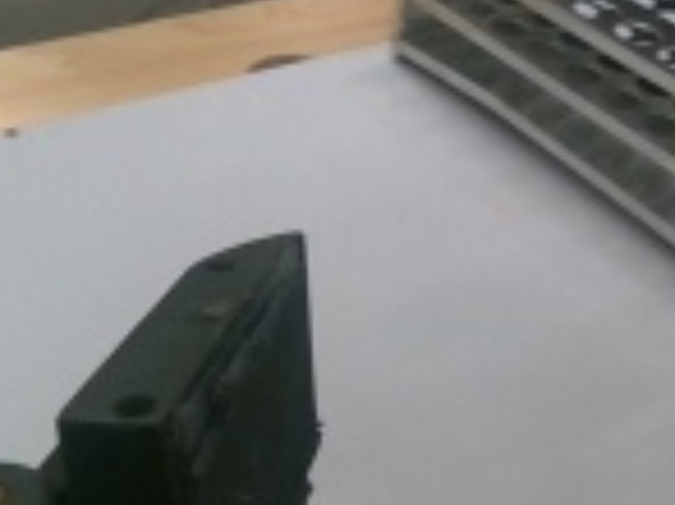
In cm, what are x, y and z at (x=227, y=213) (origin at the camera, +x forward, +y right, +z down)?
(40.1, -4.1, -1.5)

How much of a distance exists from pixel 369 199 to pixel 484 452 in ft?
0.451

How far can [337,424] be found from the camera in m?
0.317

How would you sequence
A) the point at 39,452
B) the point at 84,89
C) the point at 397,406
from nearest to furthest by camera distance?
the point at 39,452 → the point at 397,406 → the point at 84,89

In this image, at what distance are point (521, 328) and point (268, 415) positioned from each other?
0.914 feet

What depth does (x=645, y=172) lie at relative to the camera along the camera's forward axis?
40.5 centimetres

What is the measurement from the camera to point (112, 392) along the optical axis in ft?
0.252

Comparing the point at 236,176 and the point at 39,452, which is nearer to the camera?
the point at 39,452

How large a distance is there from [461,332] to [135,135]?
171 millimetres

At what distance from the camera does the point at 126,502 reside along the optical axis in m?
0.074

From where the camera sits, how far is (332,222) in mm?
401

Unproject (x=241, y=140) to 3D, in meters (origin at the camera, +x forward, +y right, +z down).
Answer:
(0.443, -0.039, -0.048)

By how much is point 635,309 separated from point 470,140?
0.124 metres

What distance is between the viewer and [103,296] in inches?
14.12

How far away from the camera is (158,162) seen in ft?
1.391

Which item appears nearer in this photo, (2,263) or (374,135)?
(2,263)

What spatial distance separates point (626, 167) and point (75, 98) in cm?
26.0

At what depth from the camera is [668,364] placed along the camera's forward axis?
0.346 m

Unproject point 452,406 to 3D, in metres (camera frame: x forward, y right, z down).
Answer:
(0.325, 0.038, 0.051)

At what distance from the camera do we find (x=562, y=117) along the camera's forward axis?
43.7 centimetres

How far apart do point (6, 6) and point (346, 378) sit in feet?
6.239

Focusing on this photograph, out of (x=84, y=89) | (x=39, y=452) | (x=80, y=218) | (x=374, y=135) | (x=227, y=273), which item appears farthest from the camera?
(x=84, y=89)

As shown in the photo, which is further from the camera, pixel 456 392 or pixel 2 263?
pixel 2 263
